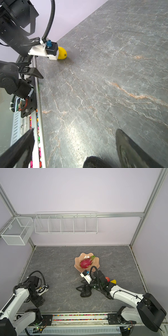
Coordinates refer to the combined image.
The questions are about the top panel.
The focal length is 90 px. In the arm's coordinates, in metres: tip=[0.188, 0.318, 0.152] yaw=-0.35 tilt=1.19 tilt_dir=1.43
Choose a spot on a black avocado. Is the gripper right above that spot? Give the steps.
Black avocado: pixel (94, 162)
Spot straight below the gripper: (105, 147)
Error right in the picture ≈ -0.015 m
Error up in the picture ≈ -0.021 m
Picture right, in the arm's axes = (cos(yaw), sin(yaw)) = (cos(-0.35), sin(-0.35)) = (0.939, -0.343)
Picture up, in the arm's axes = (-sin(yaw), cos(yaw)) = (0.343, 0.939)
Move = error right × picture right + error up × picture up = -0.015 × (0.939, -0.343) + (-0.021) × (0.343, 0.939) = (-0.021, -0.015) m
Goal = tip + move = (0.188, 0.318) + (-0.021, -0.015) = (0.167, 0.303) m
Distance to move = √((-0.021)² + (-0.015)²) = 0.026 m
Lined up (within 0.02 m)? 0.026 ≥ 0.02, so no
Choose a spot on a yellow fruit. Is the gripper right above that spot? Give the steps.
Yellow fruit: pixel (62, 53)
Spot straight below the gripper: (105, 147)
Error right in the picture ≈ -0.107 m
Error up in the picture ≈ 0.320 m
Picture right, in the arm's axes = (cos(yaw), sin(yaw)) = (cos(-0.35), sin(-0.35)) = (0.939, -0.343)
Picture up, in the arm's axes = (-sin(yaw), cos(yaw)) = (0.343, 0.939)
Move = error right × picture right + error up × picture up = -0.107 × (0.939, -0.343) + 0.320 × (0.343, 0.939) = (0.009, 0.337) m
Goal = tip + move = (0.188, 0.318) + (0.009, 0.337) = (0.197, 0.655) m
Distance to move = √(0.009² + 0.337²) = 0.337 m
Lined up (within 0.02 m)? 0.337 ≥ 0.02, so no
